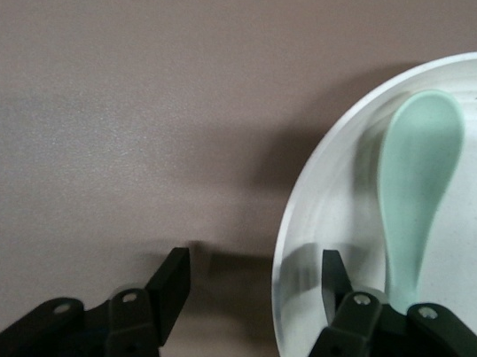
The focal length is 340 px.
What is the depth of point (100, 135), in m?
0.160
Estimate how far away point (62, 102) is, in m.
0.159
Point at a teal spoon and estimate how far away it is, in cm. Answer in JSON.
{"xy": [422, 142], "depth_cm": 15.7}
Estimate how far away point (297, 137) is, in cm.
16.8
